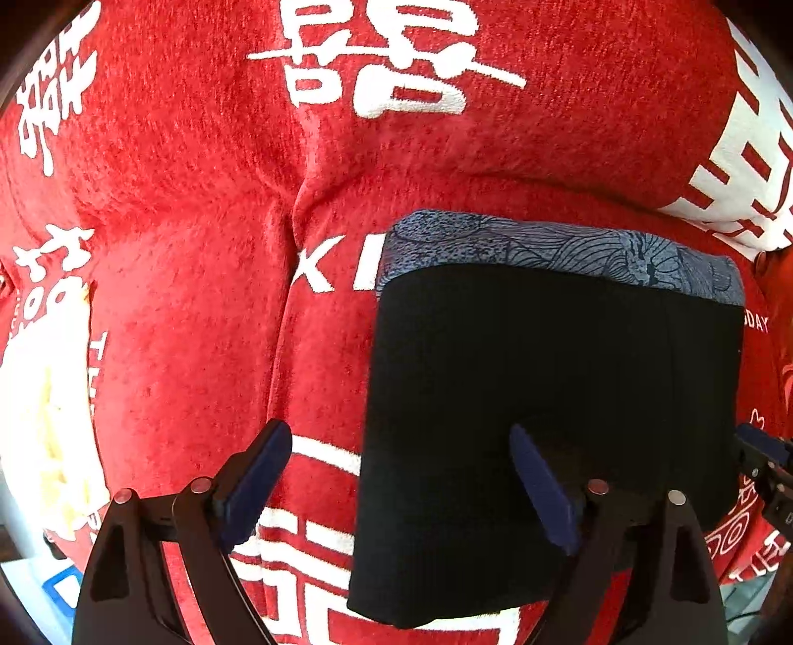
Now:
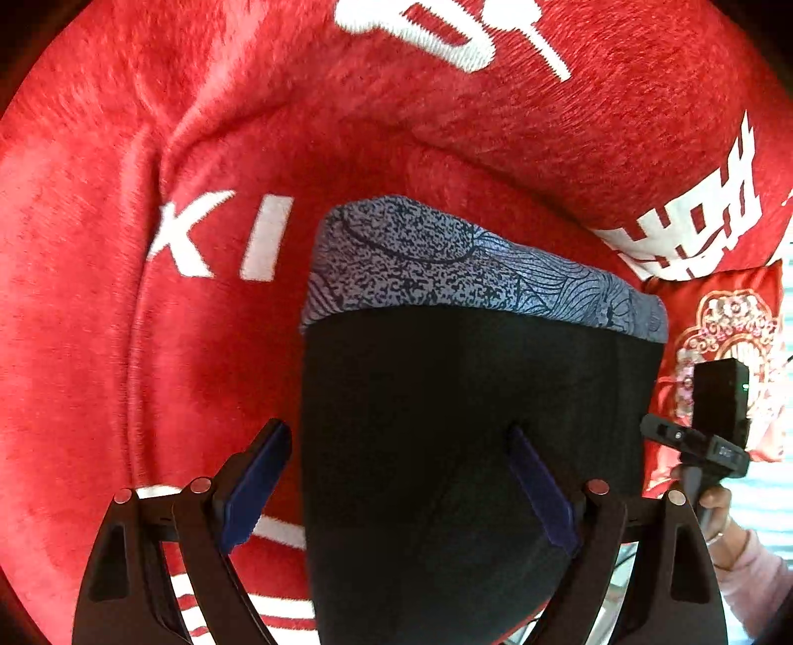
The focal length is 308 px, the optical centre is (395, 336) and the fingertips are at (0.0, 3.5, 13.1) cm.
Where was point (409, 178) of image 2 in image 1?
[474, 204]
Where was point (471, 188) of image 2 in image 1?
[531, 201]
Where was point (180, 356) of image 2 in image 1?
[311, 342]
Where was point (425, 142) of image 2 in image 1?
[474, 173]
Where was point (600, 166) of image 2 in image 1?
[612, 141]
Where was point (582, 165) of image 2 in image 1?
[595, 147]
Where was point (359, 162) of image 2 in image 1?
[429, 200]
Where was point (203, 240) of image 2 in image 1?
[326, 268]
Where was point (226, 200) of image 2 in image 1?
[340, 241]
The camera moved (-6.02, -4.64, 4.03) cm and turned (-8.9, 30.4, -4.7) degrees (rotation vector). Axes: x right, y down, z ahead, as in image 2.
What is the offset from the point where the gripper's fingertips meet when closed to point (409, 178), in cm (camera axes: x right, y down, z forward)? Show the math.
Match in image 1: (474, 204)
Lens distortion: too large to triangulate
Depth by eye ≈ 17.2 cm
Right of the camera ≈ 0.9 cm
Down from the camera ≈ -9.8 cm
Offset = (right, down, depth) − fingertips = (0.9, -9.8, 17.2) − (0.0, 3.5, 13.1) = (0.9, -13.3, 4.1) cm
Between the fingers? no
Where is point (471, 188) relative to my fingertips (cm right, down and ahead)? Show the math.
Match in image 1: (531, 201)
Lens distortion: too large to triangulate
Depth by eye ≈ 19.5 cm
Right of the camera ≈ 5.4 cm
Down from the camera ≈ -10.5 cm
Offset = (right, down, depth) − fingertips = (5.4, -10.5, 19.5) − (0.0, 3.5, 13.1) = (5.4, -14.0, 6.4) cm
Between the fingers? no
